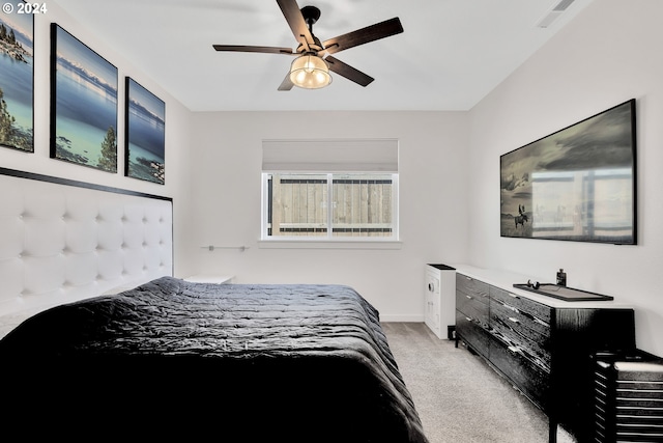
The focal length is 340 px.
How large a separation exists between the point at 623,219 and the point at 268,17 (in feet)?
8.08

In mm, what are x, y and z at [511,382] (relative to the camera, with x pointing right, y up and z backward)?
(1233, -1102, -2334)

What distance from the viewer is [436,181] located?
13.5 ft

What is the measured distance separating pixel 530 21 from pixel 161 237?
343 cm

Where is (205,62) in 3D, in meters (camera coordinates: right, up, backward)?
(-1.08, 1.36, -2.92)

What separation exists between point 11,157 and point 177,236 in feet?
6.47

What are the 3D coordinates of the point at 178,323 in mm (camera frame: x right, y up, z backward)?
(-799, -531, -1778)

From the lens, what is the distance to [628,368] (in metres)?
1.53

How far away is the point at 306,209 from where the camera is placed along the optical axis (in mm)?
4234

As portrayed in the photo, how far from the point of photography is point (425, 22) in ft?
7.64

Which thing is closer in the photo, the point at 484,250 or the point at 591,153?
the point at 591,153

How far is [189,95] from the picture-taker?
3.64 m

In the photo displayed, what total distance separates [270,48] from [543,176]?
2164 millimetres

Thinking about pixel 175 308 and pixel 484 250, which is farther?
pixel 484 250

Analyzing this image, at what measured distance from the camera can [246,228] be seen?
13.5 ft

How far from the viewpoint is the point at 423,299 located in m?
4.09

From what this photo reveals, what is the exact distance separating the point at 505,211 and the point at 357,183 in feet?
5.63

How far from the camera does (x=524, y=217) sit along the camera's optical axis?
2.85 meters

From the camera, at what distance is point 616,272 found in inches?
75.8

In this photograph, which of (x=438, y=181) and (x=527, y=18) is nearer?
(x=527, y=18)

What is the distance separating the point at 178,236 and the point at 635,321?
12.6 ft

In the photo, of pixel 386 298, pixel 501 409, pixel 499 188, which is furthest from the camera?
pixel 386 298

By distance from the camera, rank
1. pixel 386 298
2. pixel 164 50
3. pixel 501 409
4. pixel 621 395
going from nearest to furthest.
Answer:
pixel 621 395 < pixel 501 409 < pixel 164 50 < pixel 386 298
